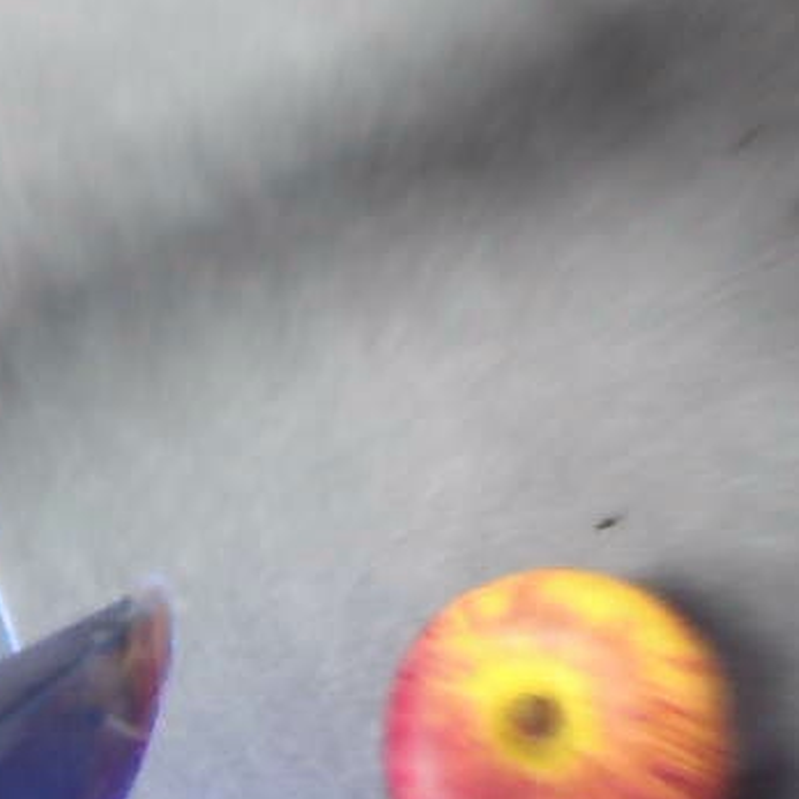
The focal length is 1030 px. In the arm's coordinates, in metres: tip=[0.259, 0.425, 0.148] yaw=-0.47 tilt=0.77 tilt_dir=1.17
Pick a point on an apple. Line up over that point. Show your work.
Apple: at (562, 733)
Where the gripper would land: (559, 709)
Offset right in the image ≈ 0.000 m
Offset up in the image ≈ -0.005 m
Image right, in the arm's axes = (cos(yaw), sin(yaw)) = (cos(-0.47), sin(-0.47)) = (0.892, -0.453)
Image up, in the arm's axes = (-sin(yaw), cos(yaw)) = (0.453, 0.892)
Move = offset right × image right + offset up × image up = 0.000 × (0.892, -0.453) + (-0.005) × (0.453, 0.892) = (-0.002, -0.004) m
Goal = tip + move = (0.259, 0.425) + (-0.002, -0.004) = (0.257, 0.421) m
Length of the move = √((-0.002)² + (-0.004)²) = 0.004 m
Lined up already (within 0.02 m)? 0.004 < 0.02, so yes
